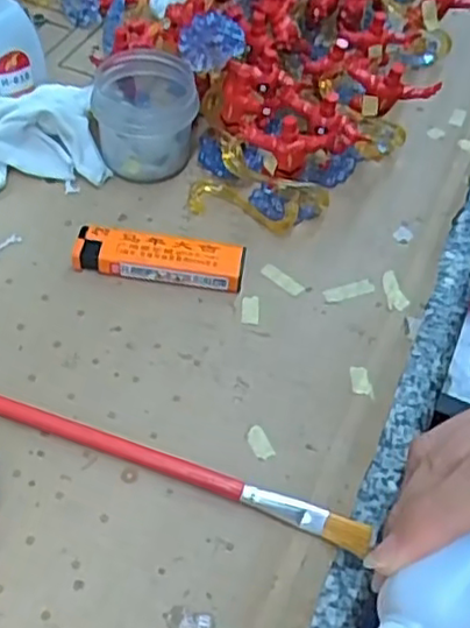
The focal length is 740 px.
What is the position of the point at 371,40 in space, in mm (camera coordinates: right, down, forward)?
(78, -156, 430)

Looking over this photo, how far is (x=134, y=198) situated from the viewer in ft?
1.268

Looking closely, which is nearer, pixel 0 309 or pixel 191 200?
pixel 0 309

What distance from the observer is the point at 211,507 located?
0.286 meters

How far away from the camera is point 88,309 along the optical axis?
338 millimetres

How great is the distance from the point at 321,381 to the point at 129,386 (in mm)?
83

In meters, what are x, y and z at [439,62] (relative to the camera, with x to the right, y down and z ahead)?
(0.127, -0.156, 0.473)

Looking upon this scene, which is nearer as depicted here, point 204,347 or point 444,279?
point 204,347

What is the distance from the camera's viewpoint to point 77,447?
294mm

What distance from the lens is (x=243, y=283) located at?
349mm

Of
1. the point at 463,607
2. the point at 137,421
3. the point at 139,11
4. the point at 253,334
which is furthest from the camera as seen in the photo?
the point at 139,11

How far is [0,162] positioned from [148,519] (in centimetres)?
21.2

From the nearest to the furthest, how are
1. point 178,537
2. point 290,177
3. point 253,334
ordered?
point 178,537 → point 253,334 → point 290,177

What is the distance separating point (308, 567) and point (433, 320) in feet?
0.469

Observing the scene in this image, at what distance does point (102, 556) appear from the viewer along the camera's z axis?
0.269 meters

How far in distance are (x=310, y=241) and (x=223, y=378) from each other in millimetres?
95

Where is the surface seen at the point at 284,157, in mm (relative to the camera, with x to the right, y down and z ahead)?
(24, -76, 363)

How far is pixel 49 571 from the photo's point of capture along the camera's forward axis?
0.866ft

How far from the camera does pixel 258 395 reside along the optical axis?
317 mm

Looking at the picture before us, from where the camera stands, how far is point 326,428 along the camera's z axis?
0.313m

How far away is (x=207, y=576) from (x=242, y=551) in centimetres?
1.6

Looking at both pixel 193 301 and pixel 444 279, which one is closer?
pixel 193 301

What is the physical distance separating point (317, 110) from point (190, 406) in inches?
6.55
